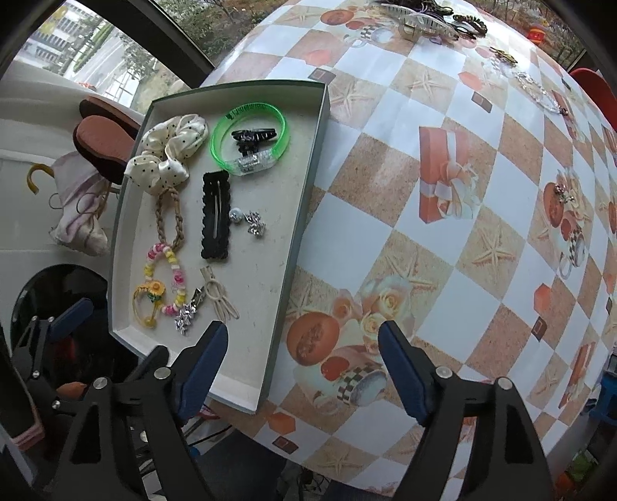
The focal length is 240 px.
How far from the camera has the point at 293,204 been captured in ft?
0.640

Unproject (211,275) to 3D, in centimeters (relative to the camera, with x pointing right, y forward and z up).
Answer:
(-8.3, 20.5, -1.1)

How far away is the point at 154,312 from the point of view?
0.217 m

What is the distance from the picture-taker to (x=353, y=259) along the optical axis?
0.189m

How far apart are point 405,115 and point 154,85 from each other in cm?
236.0

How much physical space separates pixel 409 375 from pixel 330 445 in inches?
7.40

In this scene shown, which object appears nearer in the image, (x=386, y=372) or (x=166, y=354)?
(x=166, y=354)

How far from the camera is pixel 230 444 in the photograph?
268 millimetres

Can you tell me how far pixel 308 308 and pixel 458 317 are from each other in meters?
0.133

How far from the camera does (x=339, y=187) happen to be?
190mm

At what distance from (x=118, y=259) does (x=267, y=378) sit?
214mm

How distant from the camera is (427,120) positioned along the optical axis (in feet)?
0.557

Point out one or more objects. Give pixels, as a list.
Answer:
- red chair (594, 89)

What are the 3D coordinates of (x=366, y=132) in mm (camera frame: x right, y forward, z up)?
(57, 183, 116)

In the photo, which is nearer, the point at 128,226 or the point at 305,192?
the point at 305,192

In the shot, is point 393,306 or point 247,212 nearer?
point 393,306

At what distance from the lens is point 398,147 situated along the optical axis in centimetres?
17.8

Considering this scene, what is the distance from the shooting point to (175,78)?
4.242 feet
